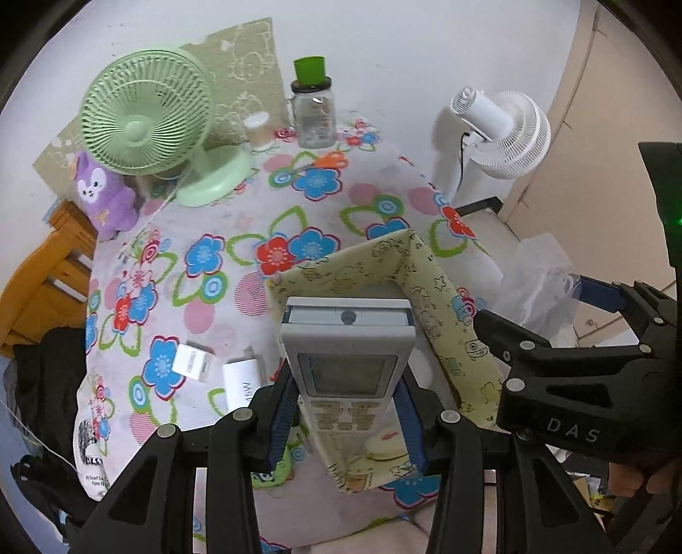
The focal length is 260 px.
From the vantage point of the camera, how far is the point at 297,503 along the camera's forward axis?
0.228m

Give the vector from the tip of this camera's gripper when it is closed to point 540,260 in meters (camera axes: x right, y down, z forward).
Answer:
(0.130, -0.059, 0.006)

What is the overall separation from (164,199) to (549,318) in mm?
640

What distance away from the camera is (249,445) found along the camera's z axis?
0.066 meters

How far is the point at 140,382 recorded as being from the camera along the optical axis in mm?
287

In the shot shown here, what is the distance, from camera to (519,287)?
13.7 centimetres

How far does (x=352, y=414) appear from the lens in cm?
12.6

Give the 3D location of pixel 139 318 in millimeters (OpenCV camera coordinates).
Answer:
(-332, 33, 329)

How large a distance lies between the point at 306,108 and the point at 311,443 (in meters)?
0.508

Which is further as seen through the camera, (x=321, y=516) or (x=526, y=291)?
(x=321, y=516)

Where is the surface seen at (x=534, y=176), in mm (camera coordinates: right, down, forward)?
(901, -573, 898)

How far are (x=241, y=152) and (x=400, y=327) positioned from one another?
52.2 cm

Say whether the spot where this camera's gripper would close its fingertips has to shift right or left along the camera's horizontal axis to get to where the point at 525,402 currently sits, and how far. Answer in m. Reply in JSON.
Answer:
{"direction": "right", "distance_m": 0.059}

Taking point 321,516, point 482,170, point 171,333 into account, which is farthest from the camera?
point 482,170

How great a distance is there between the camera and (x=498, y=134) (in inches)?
19.64

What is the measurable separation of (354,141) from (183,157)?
12.90 inches

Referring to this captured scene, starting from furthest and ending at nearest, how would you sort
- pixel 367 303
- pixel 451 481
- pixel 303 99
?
pixel 303 99
pixel 367 303
pixel 451 481

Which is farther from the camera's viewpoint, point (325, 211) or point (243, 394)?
point (325, 211)

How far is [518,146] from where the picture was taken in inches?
18.39

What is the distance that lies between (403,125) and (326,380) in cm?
77.3

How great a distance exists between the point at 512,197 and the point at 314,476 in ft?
4.740

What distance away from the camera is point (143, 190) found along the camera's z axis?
452 millimetres

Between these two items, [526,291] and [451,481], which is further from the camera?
[526,291]

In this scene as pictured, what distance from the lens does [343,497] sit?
0.230m

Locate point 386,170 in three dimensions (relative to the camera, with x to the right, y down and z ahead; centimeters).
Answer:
(7.6, -22.5, 42.0)

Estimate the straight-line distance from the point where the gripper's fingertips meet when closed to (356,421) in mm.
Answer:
35

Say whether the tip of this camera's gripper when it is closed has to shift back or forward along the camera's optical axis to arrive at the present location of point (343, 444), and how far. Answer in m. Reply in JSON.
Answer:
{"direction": "forward", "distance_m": 0.105}
